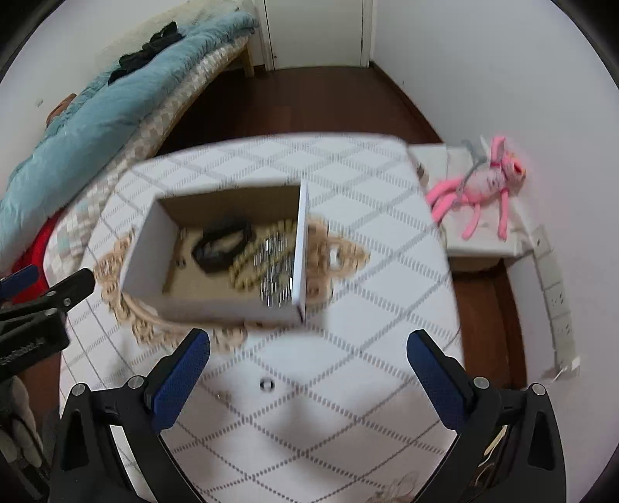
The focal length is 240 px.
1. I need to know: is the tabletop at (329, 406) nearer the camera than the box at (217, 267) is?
yes
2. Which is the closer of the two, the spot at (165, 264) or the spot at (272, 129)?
spot at (165, 264)
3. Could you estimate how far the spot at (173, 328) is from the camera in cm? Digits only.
23.2
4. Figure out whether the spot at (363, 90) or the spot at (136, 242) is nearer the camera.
spot at (136, 242)
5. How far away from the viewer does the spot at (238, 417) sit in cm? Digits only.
19.0
